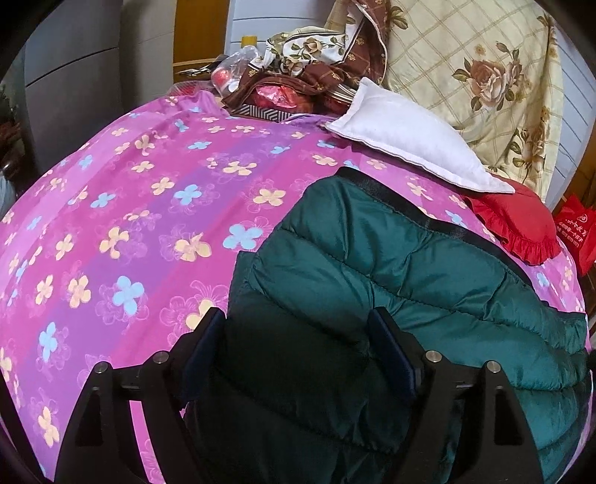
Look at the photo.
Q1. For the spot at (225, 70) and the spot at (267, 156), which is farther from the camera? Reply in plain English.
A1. That's the spot at (225, 70).

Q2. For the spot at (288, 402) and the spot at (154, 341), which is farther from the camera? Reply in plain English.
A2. The spot at (154, 341), it's more distant.

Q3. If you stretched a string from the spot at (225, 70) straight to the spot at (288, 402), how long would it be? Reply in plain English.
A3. Roughly 83.1 cm in a straight line.

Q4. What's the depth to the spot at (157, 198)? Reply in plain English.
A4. Somewhere near 25.1 cm.

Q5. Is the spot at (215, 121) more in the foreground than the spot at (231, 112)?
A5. yes

